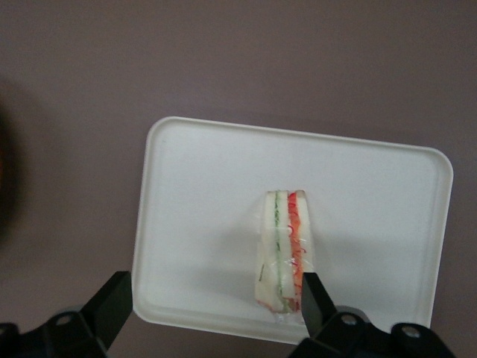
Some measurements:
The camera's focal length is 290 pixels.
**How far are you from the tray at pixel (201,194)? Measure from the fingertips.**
21.0cm.

